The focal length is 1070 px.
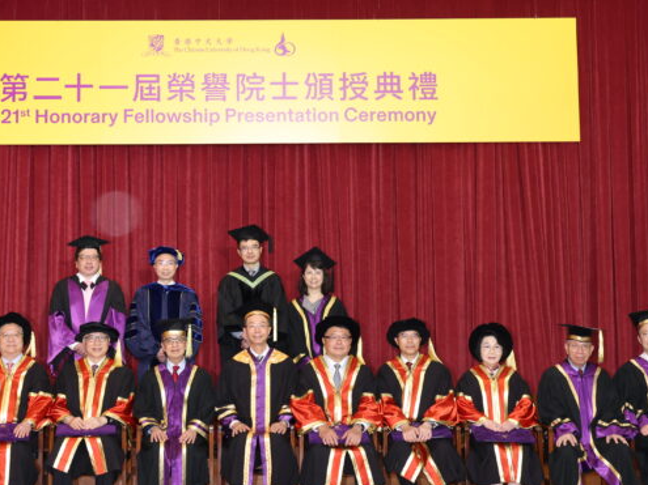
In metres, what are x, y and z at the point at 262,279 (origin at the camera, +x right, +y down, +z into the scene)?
(-0.38, 0.23, 6.66)

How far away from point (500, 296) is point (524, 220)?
1.75 ft

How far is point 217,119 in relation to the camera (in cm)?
706

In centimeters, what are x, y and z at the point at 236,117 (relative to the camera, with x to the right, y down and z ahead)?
(-58, -83, 707)

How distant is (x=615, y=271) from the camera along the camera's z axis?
7307 mm

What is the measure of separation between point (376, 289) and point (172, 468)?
2111 mm

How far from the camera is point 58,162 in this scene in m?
7.03

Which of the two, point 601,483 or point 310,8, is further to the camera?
point 310,8

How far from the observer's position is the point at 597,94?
740 centimetres

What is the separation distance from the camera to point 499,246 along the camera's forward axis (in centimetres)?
727

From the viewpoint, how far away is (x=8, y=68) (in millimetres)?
6904

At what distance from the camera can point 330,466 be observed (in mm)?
5585

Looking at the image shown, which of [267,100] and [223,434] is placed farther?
[267,100]

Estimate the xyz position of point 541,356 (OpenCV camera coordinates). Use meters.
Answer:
(1.41, 0.74, 7.21)

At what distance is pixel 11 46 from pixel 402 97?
8.61 ft

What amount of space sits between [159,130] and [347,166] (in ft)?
4.21

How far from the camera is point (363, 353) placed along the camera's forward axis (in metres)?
7.15

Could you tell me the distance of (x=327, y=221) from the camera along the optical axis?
7183mm

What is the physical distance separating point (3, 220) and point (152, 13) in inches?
67.9

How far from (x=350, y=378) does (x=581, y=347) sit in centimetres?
126

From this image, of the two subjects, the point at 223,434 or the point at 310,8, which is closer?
the point at 223,434
